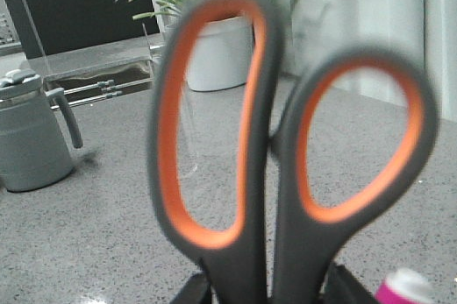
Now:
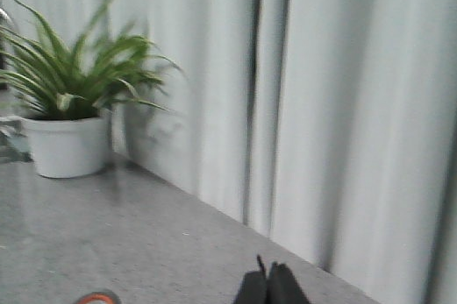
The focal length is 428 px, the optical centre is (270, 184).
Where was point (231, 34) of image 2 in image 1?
out of view
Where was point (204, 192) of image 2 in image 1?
[366, 84]
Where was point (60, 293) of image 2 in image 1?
[221, 187]
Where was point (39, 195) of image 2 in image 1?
[192, 107]
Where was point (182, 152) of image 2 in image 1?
[335, 41]
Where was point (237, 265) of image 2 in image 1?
hidden
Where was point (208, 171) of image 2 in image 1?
hidden
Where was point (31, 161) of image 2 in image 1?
[182, 82]
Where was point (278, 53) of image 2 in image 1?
out of view
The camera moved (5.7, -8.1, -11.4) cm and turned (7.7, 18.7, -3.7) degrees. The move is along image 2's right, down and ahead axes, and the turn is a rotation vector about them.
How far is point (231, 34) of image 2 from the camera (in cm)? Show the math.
Match in image 1: out of view, so can't triangulate
Depth by eye ≈ 68.1 cm
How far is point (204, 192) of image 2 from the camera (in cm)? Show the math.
Match in image 1: (366, 84)
Lens distortion: small
Without the rotation = (366, 84) rotated by (-7.7, -18.7, 3.7) degrees = (228, 147)
Parallax in y = 147 − 192 = -45 px
Pixels from centre = 147 − 184 = -37 px
Depth = (focal length × move down − pixels from centre × move ahead) ÷ parallax = (428 × (-8.1) − (-37) × (-11.4)) ÷ (-45) = (-3466.8 − 421.8) ÷ (-45) = -3888.6 ÷ (-45) = 86.4 cm
